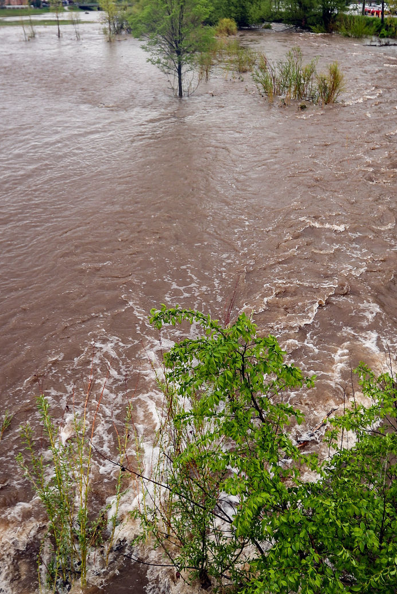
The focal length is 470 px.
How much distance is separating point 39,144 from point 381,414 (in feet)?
40.8

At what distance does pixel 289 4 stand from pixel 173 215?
3940cm

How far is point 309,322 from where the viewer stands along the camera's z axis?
20.1ft

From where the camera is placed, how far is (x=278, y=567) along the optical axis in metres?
2.51

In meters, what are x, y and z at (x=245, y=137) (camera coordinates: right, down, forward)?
(1.34, -4.50, 13.19)

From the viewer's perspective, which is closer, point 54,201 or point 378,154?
point 54,201

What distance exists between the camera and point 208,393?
4965mm

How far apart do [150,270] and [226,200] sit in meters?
3.08

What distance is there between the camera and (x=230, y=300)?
6614 mm

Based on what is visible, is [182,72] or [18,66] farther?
[18,66]

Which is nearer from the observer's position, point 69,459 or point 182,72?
point 69,459

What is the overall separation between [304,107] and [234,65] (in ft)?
26.5

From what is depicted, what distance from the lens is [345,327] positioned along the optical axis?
5.96 metres

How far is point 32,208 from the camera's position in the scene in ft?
31.8

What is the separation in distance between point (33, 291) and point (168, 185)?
4.54 meters

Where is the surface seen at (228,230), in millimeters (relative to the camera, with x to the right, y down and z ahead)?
(563, -1216, 8574)

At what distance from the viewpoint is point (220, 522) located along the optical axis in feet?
12.6

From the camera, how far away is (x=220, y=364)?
281cm

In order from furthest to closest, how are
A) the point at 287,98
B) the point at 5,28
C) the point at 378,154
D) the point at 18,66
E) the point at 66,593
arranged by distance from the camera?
the point at 5,28 > the point at 18,66 > the point at 287,98 > the point at 378,154 > the point at 66,593

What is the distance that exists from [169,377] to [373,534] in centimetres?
144

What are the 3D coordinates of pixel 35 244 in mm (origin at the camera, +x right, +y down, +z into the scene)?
(-2760, -915, 8373)

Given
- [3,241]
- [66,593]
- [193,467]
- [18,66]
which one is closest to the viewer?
[66,593]

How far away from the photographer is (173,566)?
3.65m
